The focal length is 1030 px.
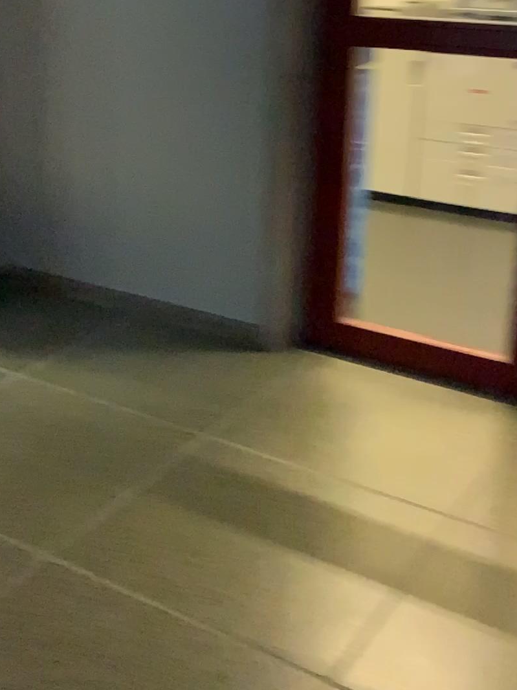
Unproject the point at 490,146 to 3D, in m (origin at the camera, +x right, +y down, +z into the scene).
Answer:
(1.11, -0.95, 4.95)

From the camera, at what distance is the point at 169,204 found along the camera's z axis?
357 cm

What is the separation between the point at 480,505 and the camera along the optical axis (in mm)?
2645

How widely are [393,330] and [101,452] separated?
3.55 ft

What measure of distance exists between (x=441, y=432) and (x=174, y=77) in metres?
1.44

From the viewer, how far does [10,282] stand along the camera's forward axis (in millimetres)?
3959

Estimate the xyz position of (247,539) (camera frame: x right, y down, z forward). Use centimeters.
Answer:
(-3, 46, 248)

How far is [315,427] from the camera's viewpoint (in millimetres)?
3000

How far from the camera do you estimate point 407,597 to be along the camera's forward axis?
2.30m

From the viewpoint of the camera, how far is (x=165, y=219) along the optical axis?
3604mm

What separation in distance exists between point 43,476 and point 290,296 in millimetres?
1129

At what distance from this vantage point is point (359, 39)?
3.11 metres

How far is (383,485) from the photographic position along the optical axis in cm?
272

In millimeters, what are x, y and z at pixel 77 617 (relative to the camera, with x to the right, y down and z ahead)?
(-379, 567, 2187)

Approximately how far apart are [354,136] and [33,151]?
128 centimetres

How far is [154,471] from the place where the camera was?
275cm
